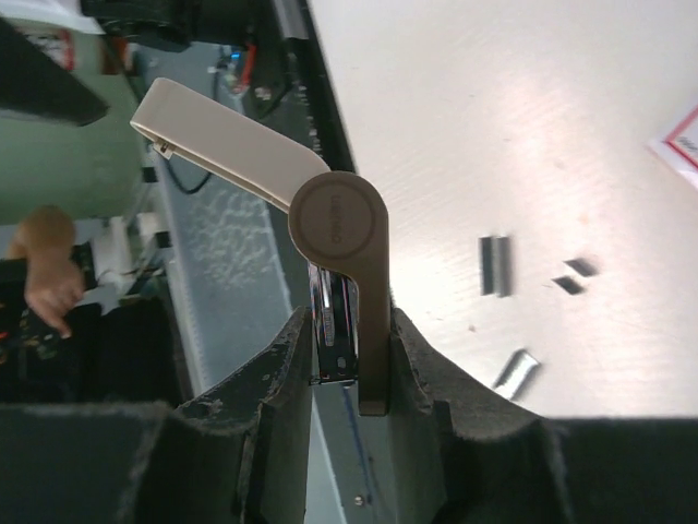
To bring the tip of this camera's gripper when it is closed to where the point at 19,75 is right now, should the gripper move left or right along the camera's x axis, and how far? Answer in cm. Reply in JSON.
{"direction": "left", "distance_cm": 10.8}

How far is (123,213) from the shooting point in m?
1.016

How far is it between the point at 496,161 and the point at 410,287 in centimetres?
11.4

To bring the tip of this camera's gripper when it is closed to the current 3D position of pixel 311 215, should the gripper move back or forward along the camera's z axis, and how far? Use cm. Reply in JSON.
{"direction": "back", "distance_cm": 2.7}

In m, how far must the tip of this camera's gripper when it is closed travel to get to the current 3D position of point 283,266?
0.349

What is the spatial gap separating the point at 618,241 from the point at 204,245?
0.574m

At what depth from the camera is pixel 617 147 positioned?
0.700 ft

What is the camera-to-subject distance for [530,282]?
26.1cm

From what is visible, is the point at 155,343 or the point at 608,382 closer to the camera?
the point at 608,382

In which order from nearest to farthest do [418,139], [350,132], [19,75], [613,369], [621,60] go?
[19,75] < [621,60] < [613,369] < [418,139] < [350,132]

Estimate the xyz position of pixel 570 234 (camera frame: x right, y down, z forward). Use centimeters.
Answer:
(11.4, -1.4, 23.8)

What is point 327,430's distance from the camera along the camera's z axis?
0.465 meters

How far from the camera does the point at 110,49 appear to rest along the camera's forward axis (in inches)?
34.38

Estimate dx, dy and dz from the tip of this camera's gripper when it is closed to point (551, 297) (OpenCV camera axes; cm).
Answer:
(10.9, 0.2, 10.2)

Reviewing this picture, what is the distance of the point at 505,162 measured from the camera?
26.4 centimetres

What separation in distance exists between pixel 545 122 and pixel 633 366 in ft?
0.421

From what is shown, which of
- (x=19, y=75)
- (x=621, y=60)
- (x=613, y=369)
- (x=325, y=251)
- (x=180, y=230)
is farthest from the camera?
(x=180, y=230)

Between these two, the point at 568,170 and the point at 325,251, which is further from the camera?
the point at 568,170

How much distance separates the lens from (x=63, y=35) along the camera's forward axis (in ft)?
2.718

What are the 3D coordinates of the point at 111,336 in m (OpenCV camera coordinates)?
(-0.535, 0.168, 1.061)

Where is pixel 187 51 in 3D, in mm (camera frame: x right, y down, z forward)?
(-217, -281, 628)

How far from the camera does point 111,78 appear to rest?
36.19 inches

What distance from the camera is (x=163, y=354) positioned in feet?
3.501

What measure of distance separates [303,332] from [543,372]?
19.4 cm

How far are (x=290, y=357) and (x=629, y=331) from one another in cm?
19.0

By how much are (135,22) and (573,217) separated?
36.7cm

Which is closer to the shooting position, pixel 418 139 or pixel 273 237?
pixel 418 139
